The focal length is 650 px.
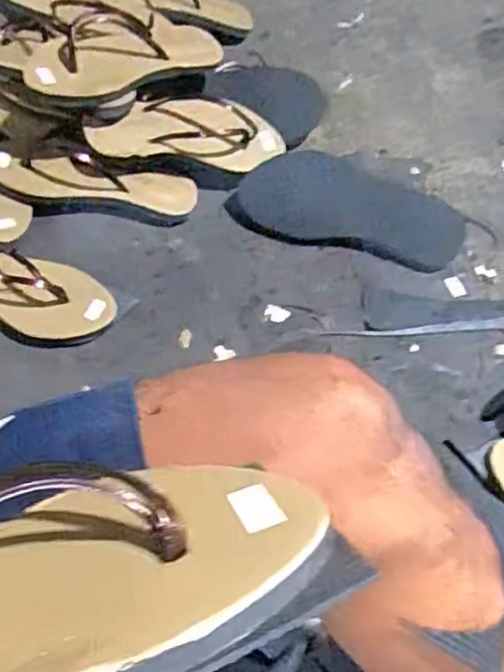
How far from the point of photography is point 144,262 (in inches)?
28.98

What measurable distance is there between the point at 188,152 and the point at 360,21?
1.351 feet

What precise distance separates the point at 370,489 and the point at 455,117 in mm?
741

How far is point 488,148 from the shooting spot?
2.960 ft

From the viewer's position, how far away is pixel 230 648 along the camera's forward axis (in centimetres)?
18.3

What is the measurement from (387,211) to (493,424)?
27.6cm

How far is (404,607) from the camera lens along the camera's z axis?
0.355 meters

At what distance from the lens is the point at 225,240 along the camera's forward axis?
2.514ft

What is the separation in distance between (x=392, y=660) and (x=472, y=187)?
64.3cm

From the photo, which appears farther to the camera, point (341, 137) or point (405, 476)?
point (341, 137)

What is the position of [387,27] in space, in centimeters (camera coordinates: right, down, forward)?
(18.4, -43.4, 101.1)

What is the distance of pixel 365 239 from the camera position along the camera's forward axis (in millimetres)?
783

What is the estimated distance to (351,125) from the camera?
888 mm

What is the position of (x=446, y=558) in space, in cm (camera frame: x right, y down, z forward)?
(10.2, 12.1, 35.6)

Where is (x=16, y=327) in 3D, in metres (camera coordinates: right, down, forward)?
(-0.250, -0.008, 0.660)

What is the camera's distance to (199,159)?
0.758 m

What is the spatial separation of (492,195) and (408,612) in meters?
0.628

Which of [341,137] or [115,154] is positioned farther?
[341,137]

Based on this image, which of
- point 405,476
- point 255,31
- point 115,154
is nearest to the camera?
point 405,476

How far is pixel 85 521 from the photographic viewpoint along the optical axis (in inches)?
9.12

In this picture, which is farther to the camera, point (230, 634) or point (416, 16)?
point (416, 16)

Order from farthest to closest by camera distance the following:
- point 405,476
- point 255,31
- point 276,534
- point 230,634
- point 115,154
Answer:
point 255,31
point 115,154
point 405,476
point 276,534
point 230,634

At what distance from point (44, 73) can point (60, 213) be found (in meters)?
0.143
